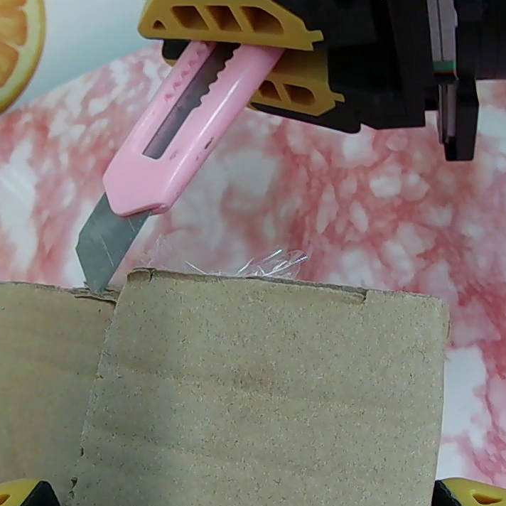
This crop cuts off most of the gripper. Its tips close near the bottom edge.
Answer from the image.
Input: how far to the blade located at (x=106, y=235) from the fingertips
A) 0.07m
B) 0.18m
C) 0.28m
D) 0.12m
Output: A
Input: quick one: wrist camera frame, up or down for the fingers to point at the small brown cardboard box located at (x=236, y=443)
A) down
B) up
Output: B
Input: Are the gripper fingertips closer than 0.04m to the pink utility knife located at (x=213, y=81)?
A) Yes
B) No
Output: B
